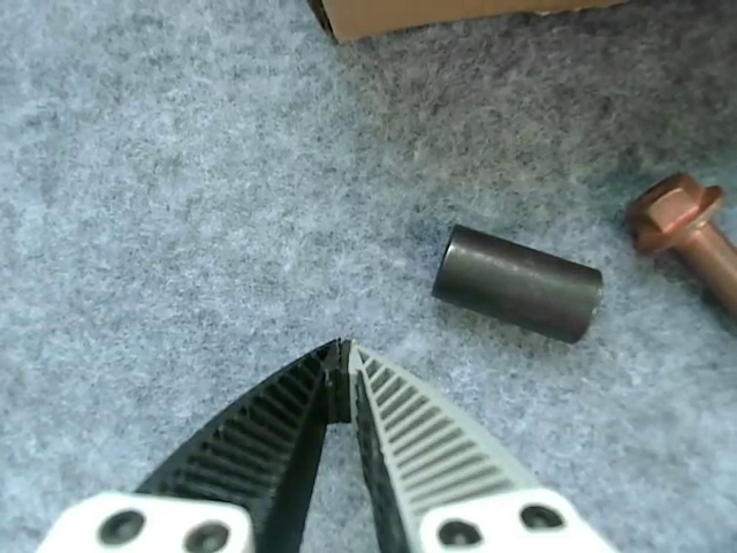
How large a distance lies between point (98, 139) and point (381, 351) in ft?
0.280

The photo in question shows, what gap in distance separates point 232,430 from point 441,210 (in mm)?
66

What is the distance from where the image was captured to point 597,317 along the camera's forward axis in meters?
0.120

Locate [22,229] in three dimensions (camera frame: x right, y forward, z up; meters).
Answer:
(-0.083, 0.129, 0.010)

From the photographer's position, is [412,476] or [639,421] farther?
[639,421]

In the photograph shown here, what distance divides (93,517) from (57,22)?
4.58 inches

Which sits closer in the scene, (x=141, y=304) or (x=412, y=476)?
(x=412, y=476)

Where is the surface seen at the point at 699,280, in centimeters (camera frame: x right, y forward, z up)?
(7.4, 11.4, -0.2)

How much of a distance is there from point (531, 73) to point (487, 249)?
4.4 centimetres

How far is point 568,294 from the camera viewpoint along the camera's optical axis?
103 millimetres

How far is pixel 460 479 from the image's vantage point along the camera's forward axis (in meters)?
0.083

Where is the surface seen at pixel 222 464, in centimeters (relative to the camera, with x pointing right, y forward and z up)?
(-2.3, 8.6, -3.2)

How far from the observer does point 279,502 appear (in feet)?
0.273

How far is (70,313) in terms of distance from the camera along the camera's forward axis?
12.8 cm

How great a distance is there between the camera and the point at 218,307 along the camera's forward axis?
4.93 inches

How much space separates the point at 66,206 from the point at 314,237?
0.062 m

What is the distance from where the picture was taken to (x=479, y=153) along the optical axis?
0.392ft

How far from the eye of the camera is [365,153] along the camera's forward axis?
122 mm

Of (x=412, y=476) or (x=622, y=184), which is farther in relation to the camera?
(x=622, y=184)

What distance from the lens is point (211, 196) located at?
0.410ft

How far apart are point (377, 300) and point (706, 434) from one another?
0.081 meters
